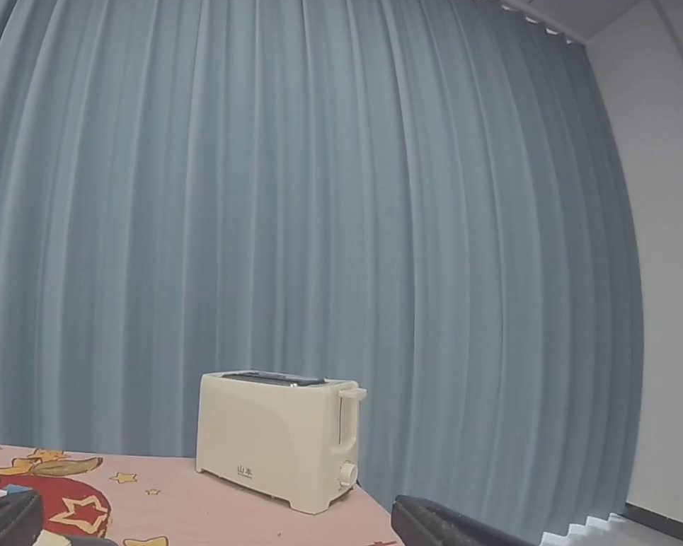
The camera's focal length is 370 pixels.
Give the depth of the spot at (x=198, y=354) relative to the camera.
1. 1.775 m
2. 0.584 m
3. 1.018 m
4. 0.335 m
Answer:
3
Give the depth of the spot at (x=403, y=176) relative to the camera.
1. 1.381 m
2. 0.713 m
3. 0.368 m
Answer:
1
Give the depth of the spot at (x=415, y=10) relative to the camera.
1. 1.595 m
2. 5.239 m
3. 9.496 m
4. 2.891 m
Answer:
1
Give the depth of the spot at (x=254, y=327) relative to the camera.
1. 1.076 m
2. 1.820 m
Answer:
1
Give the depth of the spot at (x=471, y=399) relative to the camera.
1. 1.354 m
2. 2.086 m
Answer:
1
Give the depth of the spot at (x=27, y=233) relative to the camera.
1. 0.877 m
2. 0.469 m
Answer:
1
